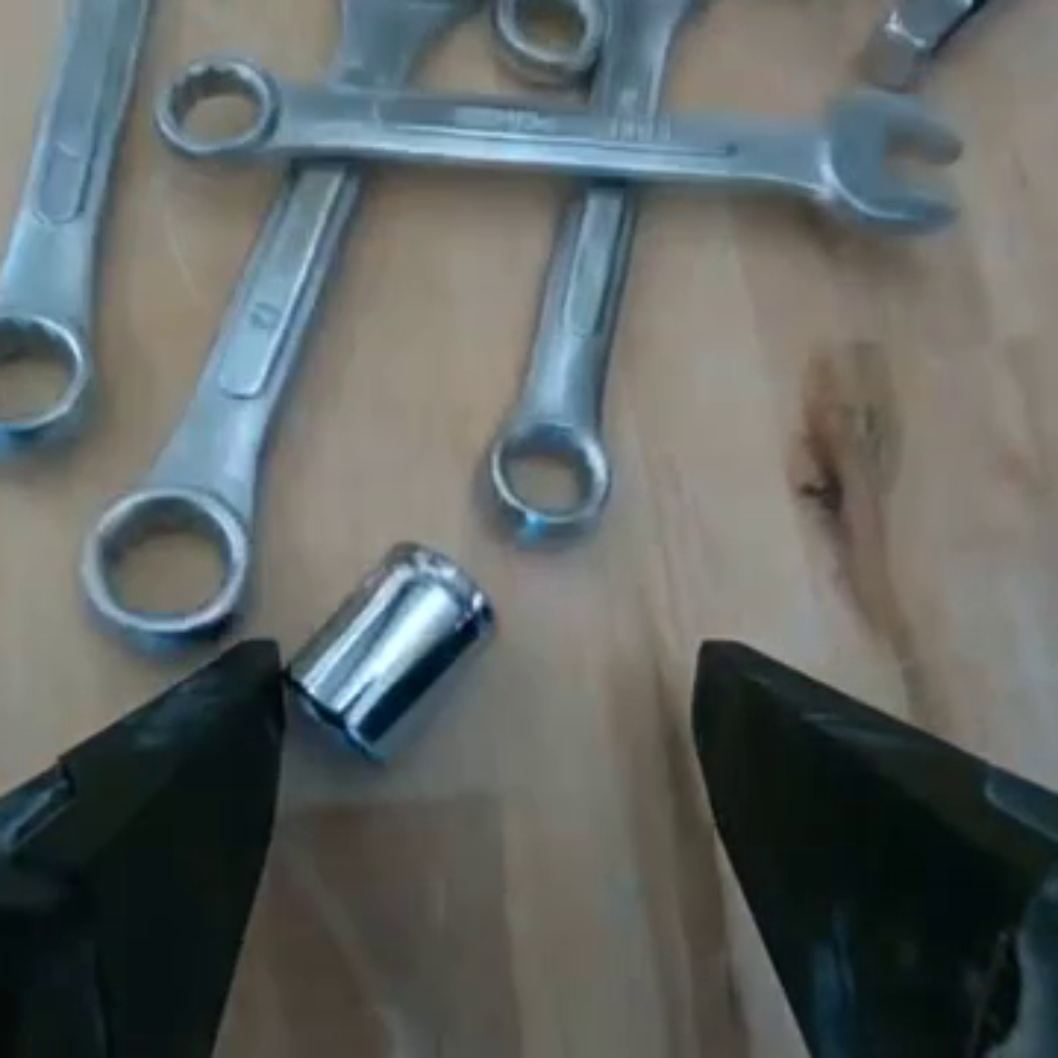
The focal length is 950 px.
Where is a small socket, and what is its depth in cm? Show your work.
Pixel: (386, 648)
Edge pixels: (321, 722), (457, 568)
Apparent span = √((457 − 321)² + (722 − 568)²) = 205 px
Actual span ≈ 2.2 cm
Distance from the camera = focal length × actual span / apparent span = 950 × 2.2 / 205 = 10.2 cm
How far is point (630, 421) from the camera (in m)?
0.12
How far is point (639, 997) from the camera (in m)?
0.10
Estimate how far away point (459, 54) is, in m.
0.14
